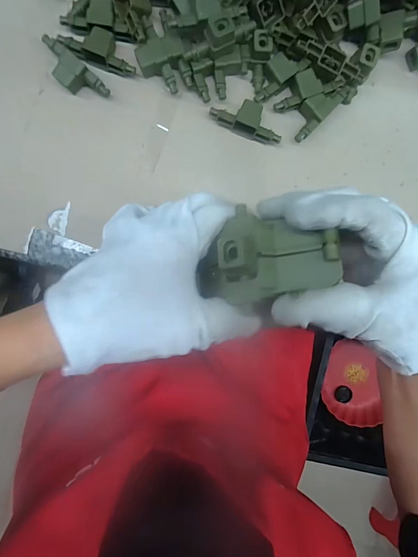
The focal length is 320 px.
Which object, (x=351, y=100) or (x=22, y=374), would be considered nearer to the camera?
(x=22, y=374)

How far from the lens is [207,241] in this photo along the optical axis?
190 millimetres

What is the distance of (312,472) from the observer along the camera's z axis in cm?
71.8

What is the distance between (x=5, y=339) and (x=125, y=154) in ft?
0.63

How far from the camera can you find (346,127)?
318mm

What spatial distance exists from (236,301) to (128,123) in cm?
21.0

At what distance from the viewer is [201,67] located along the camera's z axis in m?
0.29

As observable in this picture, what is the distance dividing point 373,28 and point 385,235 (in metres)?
0.24

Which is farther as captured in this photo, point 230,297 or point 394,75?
point 394,75

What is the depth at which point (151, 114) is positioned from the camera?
29.9 centimetres

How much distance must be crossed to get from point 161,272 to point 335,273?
0.306 feet

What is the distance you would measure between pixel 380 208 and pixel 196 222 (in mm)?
98

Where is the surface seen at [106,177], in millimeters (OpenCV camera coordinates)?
(-97, -96, 307)

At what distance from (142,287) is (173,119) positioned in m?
0.20

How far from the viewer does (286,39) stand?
0.940 ft

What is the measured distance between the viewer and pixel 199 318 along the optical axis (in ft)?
0.59

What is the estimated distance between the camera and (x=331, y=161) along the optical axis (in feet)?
1.04

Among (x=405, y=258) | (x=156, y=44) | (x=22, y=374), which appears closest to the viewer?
(x=405, y=258)

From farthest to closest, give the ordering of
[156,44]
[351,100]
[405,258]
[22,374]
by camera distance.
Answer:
[351,100] → [156,44] → [22,374] → [405,258]

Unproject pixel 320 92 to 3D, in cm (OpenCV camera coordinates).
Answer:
(10.2, -16.9, 29.6)

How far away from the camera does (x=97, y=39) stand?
278 millimetres

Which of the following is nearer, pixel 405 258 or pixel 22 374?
pixel 405 258

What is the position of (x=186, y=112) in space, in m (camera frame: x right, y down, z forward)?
(-0.021, -0.155, 0.302)
